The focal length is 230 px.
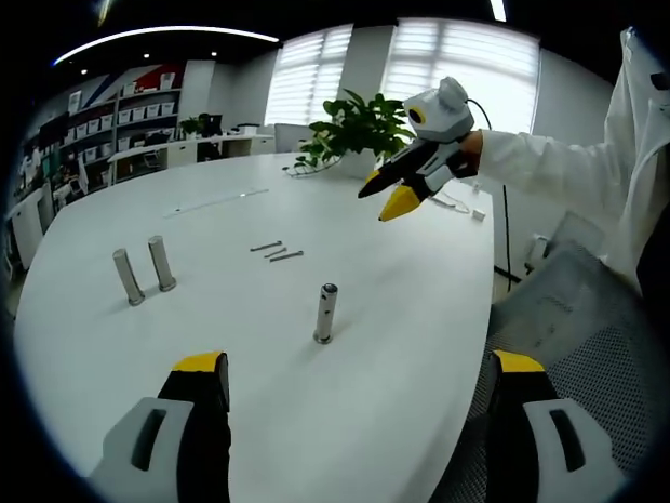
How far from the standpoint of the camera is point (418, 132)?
0.266 m

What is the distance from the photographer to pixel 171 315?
194 millimetres

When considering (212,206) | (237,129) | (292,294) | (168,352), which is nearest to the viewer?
(168,352)

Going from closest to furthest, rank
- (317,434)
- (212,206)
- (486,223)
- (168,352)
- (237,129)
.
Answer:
(317,434) < (168,352) < (212,206) < (486,223) < (237,129)

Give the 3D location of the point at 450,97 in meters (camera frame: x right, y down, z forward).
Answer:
(0.125, -0.176, 0.192)

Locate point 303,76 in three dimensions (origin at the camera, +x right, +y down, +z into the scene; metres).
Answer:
(-0.588, -2.864, 2.931)

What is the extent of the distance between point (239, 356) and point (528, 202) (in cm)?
253.7

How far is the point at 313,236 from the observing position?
39.1 cm

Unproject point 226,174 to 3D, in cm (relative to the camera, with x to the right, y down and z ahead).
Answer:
(-38.2, -26.7, 70.5)

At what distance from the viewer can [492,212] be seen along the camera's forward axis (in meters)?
0.905

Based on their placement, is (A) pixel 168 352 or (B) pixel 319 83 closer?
(A) pixel 168 352

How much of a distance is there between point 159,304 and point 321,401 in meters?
0.205

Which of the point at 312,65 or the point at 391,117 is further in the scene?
the point at 312,65

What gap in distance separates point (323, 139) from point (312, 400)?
32.68 inches

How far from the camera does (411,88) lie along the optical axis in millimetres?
2024

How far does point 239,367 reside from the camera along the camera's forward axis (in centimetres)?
16.7

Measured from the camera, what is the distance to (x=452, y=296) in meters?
0.293

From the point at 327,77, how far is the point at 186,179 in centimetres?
310.9

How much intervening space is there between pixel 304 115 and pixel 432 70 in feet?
6.831

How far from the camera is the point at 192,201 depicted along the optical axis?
1.528 feet

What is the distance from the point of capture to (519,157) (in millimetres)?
204

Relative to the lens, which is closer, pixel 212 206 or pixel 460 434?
pixel 460 434

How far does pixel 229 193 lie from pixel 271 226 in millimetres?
239
